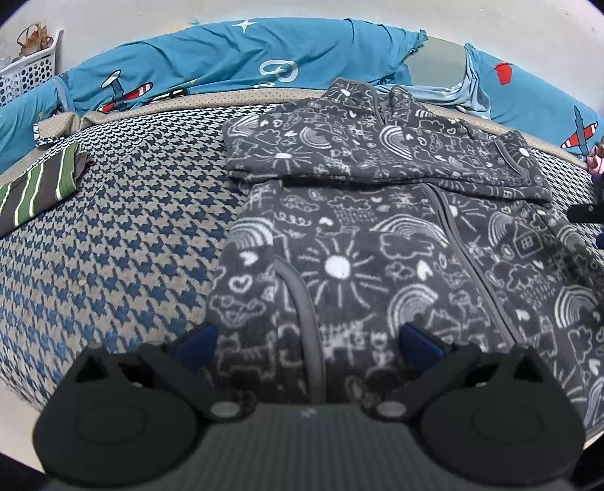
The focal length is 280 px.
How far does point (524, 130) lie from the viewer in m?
0.440

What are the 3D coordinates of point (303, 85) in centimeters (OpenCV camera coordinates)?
(-0.9, -32.6, 45.2)

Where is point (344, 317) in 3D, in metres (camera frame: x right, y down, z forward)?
(0.020, 0.031, 0.152)

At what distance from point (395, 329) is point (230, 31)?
0.583 metres

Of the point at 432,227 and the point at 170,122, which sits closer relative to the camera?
the point at 432,227

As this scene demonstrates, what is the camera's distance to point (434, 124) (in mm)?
367

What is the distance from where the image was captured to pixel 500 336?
0.483ft

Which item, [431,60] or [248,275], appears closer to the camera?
[248,275]

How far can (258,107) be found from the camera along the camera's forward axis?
430 millimetres

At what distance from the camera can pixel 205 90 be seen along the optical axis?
450mm

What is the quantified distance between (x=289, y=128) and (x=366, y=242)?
0.601 ft

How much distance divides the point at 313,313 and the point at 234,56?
0.516 meters

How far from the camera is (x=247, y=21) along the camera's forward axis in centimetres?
39.7

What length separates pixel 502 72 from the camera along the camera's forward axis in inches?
15.30

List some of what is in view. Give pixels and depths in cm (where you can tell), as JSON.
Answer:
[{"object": "white basket", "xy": [26, 72]}, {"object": "folded green striped garment", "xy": [34, 196]}, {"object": "dark grey fleece jacket", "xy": [378, 242], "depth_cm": 19.0}, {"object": "houndstooth bed cover", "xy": [125, 234], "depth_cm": 21.8}]

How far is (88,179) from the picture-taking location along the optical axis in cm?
29.6

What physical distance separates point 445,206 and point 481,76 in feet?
1.420

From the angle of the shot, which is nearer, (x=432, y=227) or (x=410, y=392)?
(x=410, y=392)
